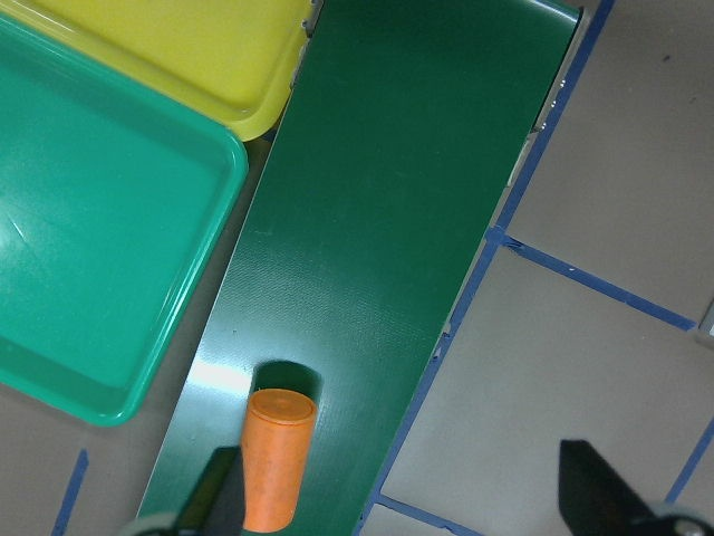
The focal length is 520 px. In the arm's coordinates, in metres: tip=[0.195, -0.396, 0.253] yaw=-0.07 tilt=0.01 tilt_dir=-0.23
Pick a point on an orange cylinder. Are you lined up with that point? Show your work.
Orange cylinder: at (281, 415)
Spot straight below the gripper: (374, 322)
Error right in the image ≈ -0.061 m
Error up in the image ≈ -0.054 m
Image right, in the arm's axes = (cos(yaw), sin(yaw)) = (cos(-0.07), sin(-0.07)) = (0.998, -0.070)
Image up, in the arm's axes = (-sin(yaw), cos(yaw)) = (0.070, 0.998)
Move = error right × image right + error up × image up = -0.061 × (0.998, -0.070) + (-0.054) × (0.070, 0.998) = (-0.065, -0.050) m
Goal = tip + move = (0.195, -0.396) + (-0.065, -0.050) = (0.130, -0.446) m
Distance to move = √((-0.065)² + (-0.050)²) = 0.082 m
Lined up (within 0.02 m)? 0.082 ≥ 0.02, so no
